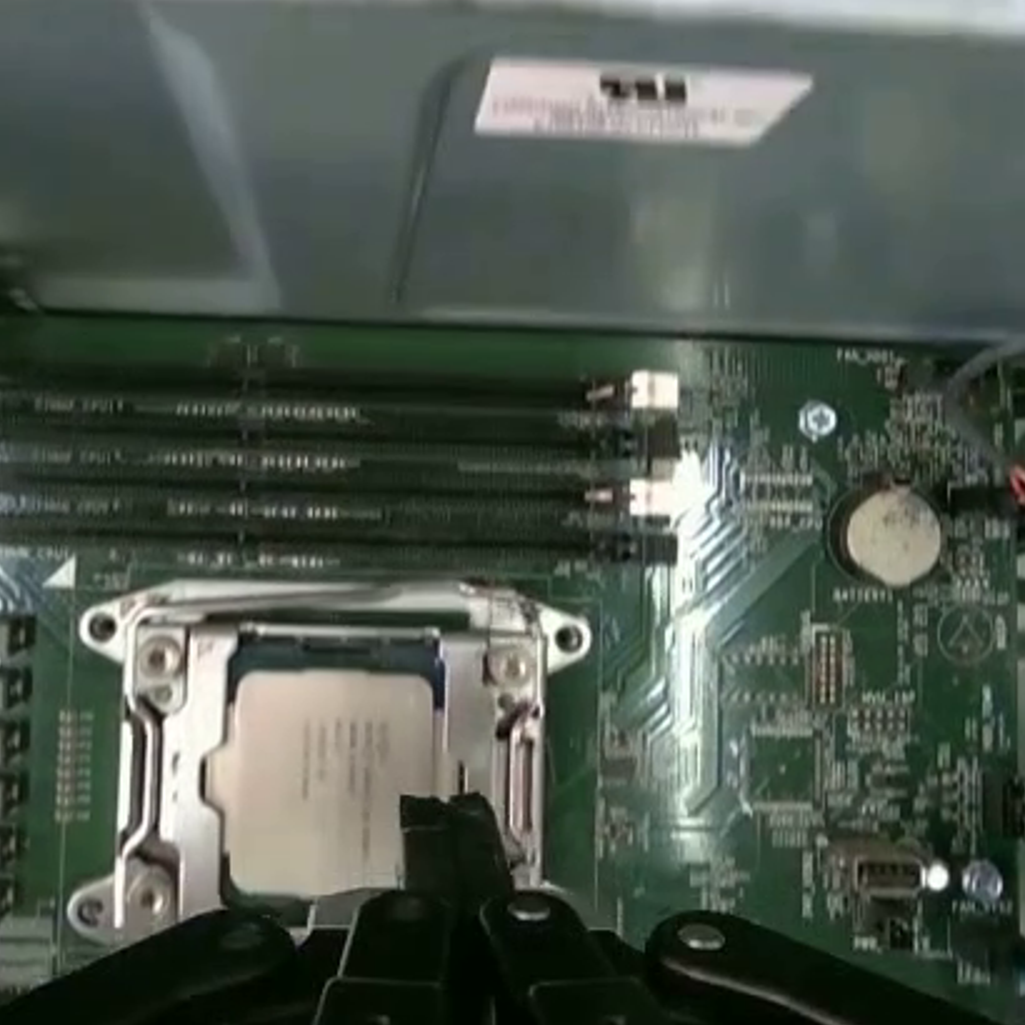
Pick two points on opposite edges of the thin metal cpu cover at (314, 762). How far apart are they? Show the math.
Real span ≈ 8.2 cm
Edge pixels: (121, 762), (541, 762)
Apparent span = 541 − 121 = 420 px
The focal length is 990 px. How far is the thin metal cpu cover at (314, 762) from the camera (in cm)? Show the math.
Distance = focal length × real span ÷ apparent span = 990 × 8.2 ÷ 420 = 19.3 cm
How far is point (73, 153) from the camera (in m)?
0.121
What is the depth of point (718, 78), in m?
0.091
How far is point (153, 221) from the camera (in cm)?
14.8
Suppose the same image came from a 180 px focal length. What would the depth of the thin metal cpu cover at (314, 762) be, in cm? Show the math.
Distance = focal length × real span ÷ apparent span = 180 × 8.2 ÷ 420 = 3.5 cm
